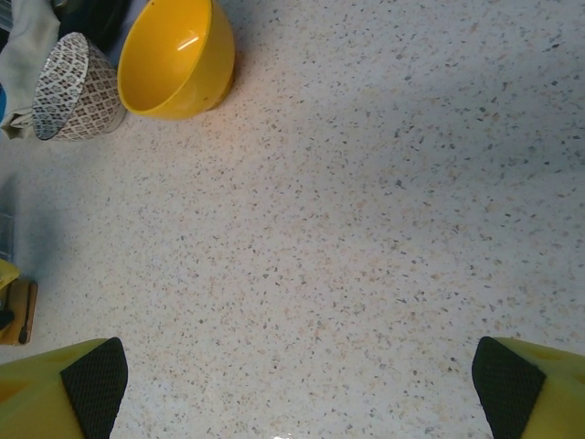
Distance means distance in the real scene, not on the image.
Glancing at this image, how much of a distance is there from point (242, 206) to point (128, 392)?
197 mm

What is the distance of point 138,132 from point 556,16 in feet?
1.18

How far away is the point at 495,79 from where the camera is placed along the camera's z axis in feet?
0.64

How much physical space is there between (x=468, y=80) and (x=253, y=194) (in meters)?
0.16

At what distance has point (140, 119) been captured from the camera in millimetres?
381

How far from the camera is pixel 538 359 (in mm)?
75

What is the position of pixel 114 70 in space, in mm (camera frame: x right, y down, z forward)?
(-186, -158, 368)

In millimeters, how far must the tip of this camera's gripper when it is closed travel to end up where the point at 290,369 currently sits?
150

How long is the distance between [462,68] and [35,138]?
23.15 inches

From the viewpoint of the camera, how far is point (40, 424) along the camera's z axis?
65 mm

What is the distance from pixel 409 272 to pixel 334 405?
91 mm

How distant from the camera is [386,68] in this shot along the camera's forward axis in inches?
9.13

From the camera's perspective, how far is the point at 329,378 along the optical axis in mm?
215

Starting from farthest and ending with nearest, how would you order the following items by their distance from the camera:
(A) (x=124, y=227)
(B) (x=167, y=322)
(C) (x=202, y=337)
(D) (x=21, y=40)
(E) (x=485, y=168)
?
(D) (x=21, y=40) → (A) (x=124, y=227) → (B) (x=167, y=322) → (C) (x=202, y=337) → (E) (x=485, y=168)

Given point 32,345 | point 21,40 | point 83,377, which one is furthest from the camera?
point 21,40

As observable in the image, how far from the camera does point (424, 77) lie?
0.709 feet

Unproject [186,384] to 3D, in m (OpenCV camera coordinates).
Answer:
(-0.084, 0.126, 0.277)

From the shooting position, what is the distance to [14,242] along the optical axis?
1.660ft

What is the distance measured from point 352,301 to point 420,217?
6.4 centimetres

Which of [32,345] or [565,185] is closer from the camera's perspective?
[565,185]

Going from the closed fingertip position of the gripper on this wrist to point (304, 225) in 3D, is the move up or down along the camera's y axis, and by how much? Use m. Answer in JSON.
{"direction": "up", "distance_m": 0.033}

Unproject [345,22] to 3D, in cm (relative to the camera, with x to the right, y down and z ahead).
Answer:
(3.8, -14.5, 25.6)

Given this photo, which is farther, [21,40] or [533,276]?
[21,40]

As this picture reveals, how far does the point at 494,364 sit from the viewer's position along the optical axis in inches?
3.31

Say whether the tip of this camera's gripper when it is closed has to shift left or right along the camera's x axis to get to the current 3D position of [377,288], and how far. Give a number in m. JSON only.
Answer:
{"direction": "right", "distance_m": 0.047}

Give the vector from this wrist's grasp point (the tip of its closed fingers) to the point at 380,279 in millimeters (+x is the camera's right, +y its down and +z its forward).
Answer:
(49, -2, 116)

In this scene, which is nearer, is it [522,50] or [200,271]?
[522,50]
